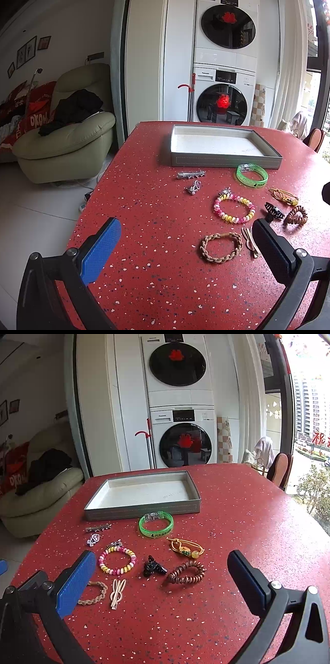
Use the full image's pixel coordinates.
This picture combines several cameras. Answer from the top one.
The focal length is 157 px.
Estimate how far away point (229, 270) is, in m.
0.165
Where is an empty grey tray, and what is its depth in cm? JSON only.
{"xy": [224, 159], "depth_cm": 34.8}
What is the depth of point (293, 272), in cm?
5.3
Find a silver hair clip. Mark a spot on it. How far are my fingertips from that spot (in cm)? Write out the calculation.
Where the fingertips would meet: pixel (185, 214), depth ~ 13.1 cm
Silver hair clip: pixel (191, 174), depth ~ 32.2 cm
Forward = object depth - fingertip depth = 32.2 - 13.1 = 19.1 cm
Right of the fingertips ~ 1.1 cm
Down from the fingertips ~ -3.3 cm
Distance = sqrt(forward**2 + right**2 + down**2) = sqrt(19.1**2 + 1.1**2 + (-3.3)**2) = 19.4 cm
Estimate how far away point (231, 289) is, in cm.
14.3
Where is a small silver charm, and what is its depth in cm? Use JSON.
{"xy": [193, 188], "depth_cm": 28.2}
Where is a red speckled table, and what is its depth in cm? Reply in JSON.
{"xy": [146, 228], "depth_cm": 21.8}
